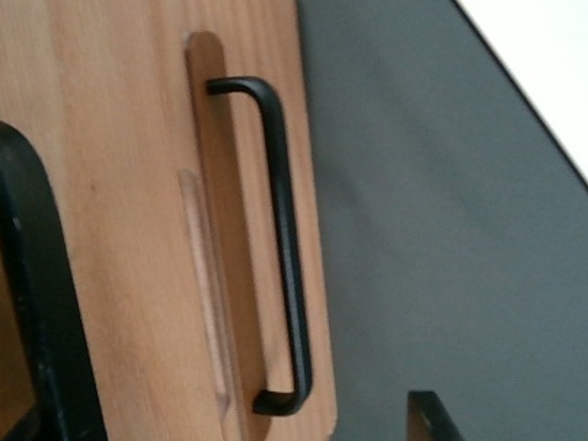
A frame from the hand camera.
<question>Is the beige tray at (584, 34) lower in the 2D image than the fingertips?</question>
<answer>no</answer>
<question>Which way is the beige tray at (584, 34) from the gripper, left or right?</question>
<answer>right</answer>
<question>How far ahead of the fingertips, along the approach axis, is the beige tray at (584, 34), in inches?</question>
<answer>6.4</answer>
